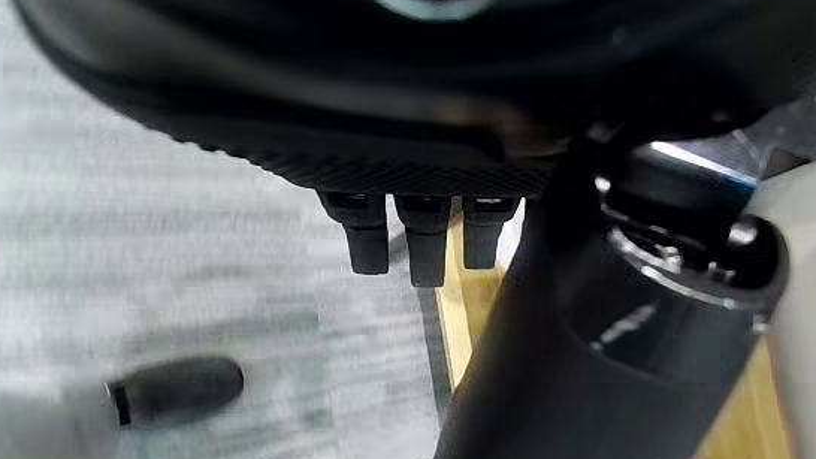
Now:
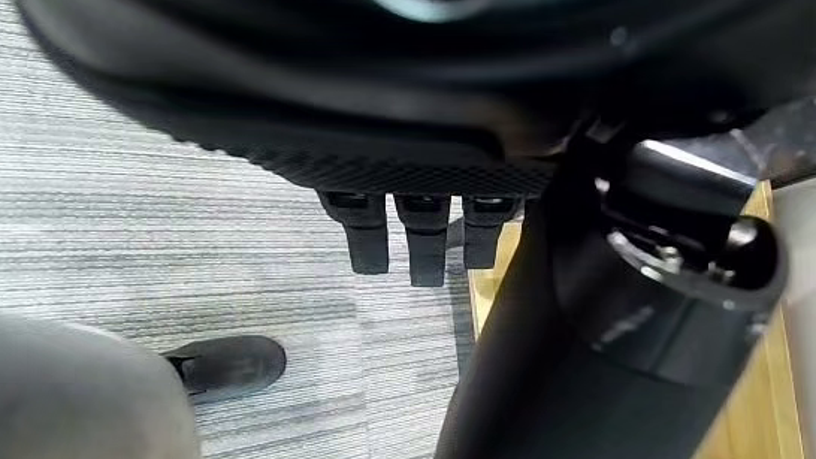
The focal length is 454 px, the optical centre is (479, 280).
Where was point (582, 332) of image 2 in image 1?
on the gripper
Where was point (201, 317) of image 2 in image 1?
[150, 337]
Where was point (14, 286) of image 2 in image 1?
out of view
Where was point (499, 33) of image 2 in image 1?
on the gripper
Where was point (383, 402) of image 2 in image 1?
[352, 417]
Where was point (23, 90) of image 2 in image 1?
out of view
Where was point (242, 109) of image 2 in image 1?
on the gripper
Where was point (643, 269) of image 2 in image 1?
on the gripper
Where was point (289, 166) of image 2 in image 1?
on the gripper
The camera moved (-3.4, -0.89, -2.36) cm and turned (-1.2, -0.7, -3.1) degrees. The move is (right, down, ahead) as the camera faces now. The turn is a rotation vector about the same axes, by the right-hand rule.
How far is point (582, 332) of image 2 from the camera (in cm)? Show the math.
Match in image 1: it moves with the camera, so can't triangulate
Estimated depth ≈ 5.1 cm
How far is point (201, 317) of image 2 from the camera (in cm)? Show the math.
Match in image 1: (150, 337)
Lens distortion: small
Without the rotation = (150, 337) rotated by (1.2, 0.7, 3.1) degrees = (157, 309)
Shift in x = 157 - 201 = -44 px
Pixels from centre = 157 - 479 = -322 px
Depth = (focal length × move right - pixels from centre × move ahead) / shift = (454 × (-3.4) - (-322) × (-2.36)) / (-44) = (-1543.6 - 759.92) / (-44) = -2303.52 / (-44) = 52.4 cm
